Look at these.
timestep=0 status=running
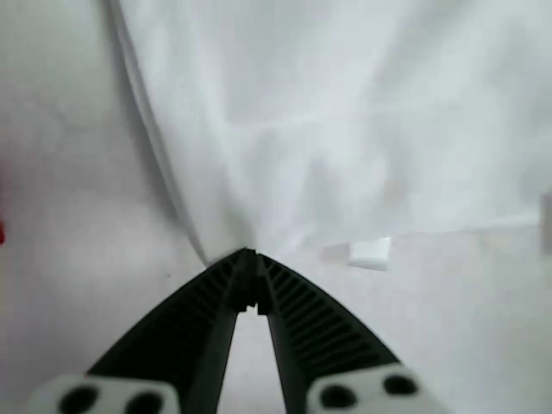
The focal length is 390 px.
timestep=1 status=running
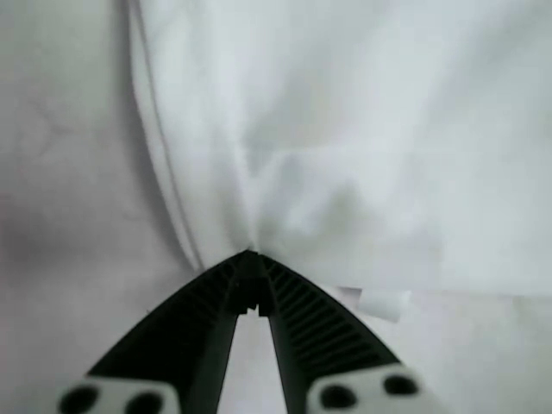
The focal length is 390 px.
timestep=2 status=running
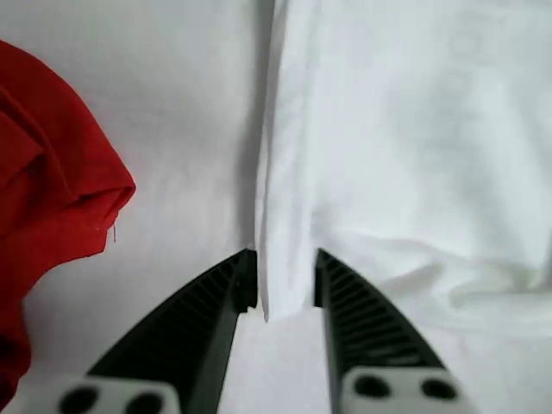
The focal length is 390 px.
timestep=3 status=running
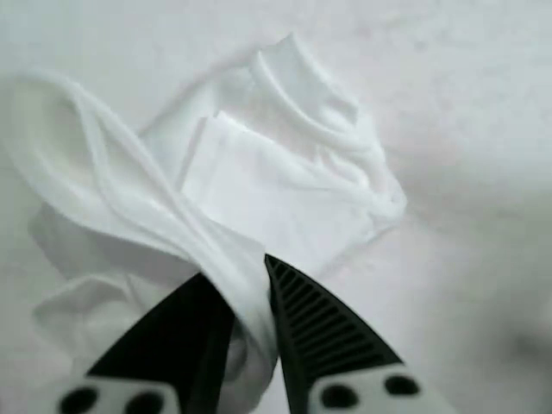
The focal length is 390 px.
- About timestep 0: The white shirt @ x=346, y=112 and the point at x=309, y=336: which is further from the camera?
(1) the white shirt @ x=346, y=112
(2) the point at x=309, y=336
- (1)
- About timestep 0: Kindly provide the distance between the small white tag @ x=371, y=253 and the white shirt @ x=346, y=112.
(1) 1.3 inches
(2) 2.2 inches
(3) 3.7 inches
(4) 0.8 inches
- (2)
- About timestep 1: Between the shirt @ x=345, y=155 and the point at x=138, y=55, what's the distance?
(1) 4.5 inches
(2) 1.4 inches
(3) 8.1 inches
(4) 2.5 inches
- (4)
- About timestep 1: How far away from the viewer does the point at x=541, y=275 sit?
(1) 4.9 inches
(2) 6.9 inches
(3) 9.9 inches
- (1)
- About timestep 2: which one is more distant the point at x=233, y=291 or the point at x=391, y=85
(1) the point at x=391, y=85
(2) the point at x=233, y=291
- (1)
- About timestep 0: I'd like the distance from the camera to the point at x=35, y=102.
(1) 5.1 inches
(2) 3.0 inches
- (1)
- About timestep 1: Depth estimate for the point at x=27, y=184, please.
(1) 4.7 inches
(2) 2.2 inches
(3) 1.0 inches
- (1)
